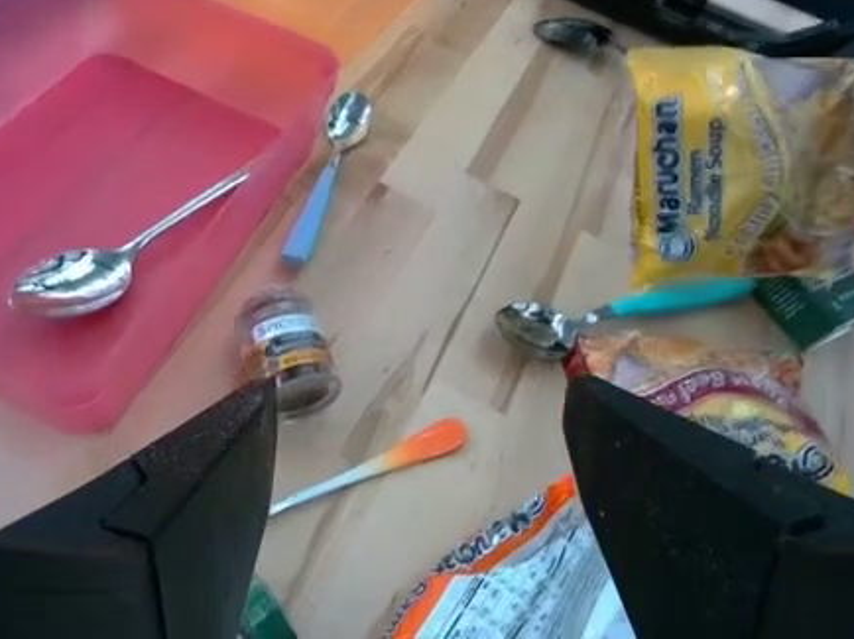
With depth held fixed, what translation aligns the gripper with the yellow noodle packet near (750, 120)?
Right: 7.2 inches, then up: 1.1 inches

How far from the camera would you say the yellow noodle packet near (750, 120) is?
12.6 inches

